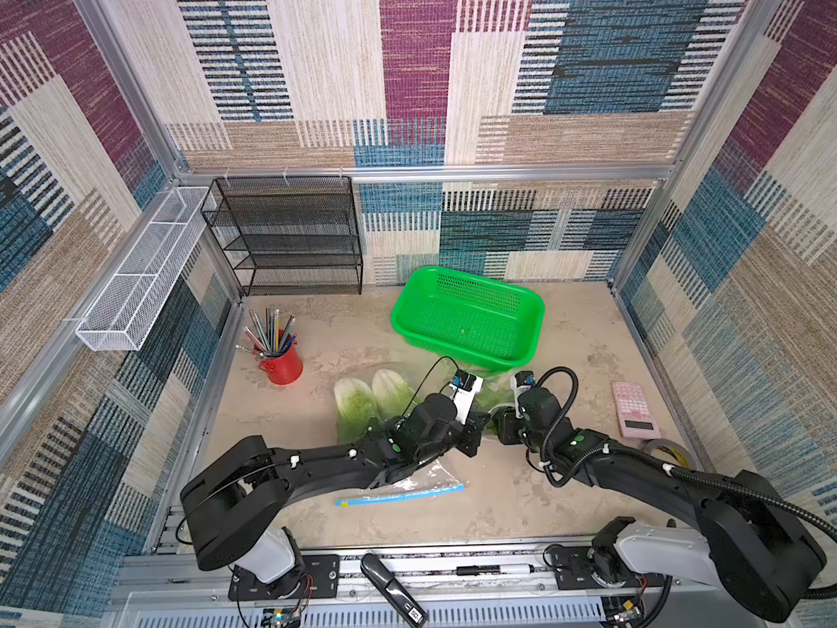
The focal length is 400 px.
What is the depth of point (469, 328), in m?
1.117
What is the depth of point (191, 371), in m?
1.019
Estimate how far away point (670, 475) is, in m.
0.509
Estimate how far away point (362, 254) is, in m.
1.156
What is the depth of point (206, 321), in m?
1.103
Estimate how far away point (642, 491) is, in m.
0.538
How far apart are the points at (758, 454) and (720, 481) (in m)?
0.425
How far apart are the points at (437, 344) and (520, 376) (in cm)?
23.5
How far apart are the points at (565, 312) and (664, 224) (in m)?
0.332
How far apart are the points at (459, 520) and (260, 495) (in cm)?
47.9
